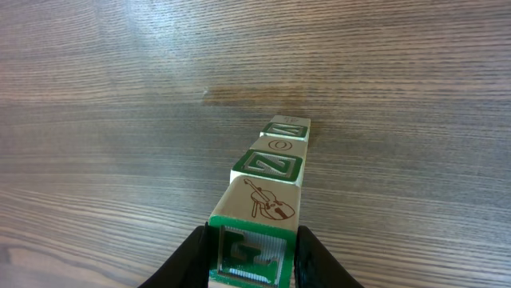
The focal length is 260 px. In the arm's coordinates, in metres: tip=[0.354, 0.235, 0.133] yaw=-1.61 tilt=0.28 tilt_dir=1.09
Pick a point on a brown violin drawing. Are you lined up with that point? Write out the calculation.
Brown violin drawing: at (275, 210)
Where the gripper would land: (252, 238)
Error right in the image ≈ 0.008 m
Error up in the image ≈ 0.011 m
Image right, in the arm's axes = (cos(yaw), sin(yaw)) = (cos(-1.61), sin(-1.61)) = (-0.039, -0.999)
Image up, in the arm's axes = (-sin(yaw), cos(yaw)) = (0.999, -0.039)
Move = error right × image right + error up × image up = 0.008 × (-0.039, -0.999) + 0.011 × (0.999, -0.039) = (0.011, -0.008) m
New position = tip + move = (0.354, 0.235) + (0.011, -0.008) = (0.365, 0.227) m
Length of the move = √(0.011² + (-0.008)²) = 0.014 m
Lined up (within 0.02 m)? 0.014 < 0.02, so yes
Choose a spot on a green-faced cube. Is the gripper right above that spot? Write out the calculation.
Green-faced cube: at (256, 212)
Where the gripper would land: (252, 238)
Error right in the image ≈ 0.002 m
Error up in the image ≈ 0.012 m
Image right, in the arm's axes = (cos(yaw), sin(yaw)) = (cos(-1.61), sin(-1.61)) = (-0.039, -0.999)
Image up, in the arm's axes = (-sin(yaw), cos(yaw)) = (0.999, -0.039)
Move = error right × image right + error up × image up = 0.002 × (-0.039, -0.999) + 0.012 × (0.999, -0.039) = (0.012, -0.002) m
New position = tip + move = (0.354, 0.235) + (0.012, -0.002) = (0.366, 0.233) m
Length of the move = √(0.012² + (-0.002)²) = 0.012 m
Lined up (within 0.02 m)? 0.012 < 0.02, so yes
